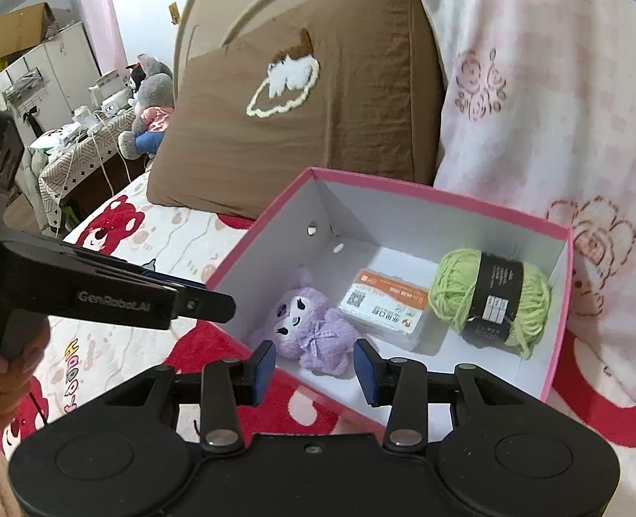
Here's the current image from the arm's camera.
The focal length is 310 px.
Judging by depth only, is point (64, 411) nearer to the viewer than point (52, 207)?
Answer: yes
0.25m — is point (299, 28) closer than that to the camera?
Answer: no
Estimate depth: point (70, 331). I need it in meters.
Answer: Around 0.43m.
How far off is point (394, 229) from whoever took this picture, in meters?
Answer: It's about 0.35m away.
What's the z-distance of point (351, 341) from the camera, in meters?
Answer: 0.29m, roughly.
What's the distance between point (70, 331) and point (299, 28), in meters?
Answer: About 0.62m, straight-line.
